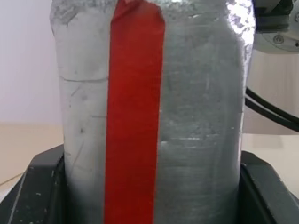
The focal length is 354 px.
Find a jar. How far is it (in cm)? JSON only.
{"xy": [151, 144], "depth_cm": 6.2}
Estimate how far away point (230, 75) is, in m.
0.064
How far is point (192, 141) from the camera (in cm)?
6.3
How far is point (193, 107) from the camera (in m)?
0.062
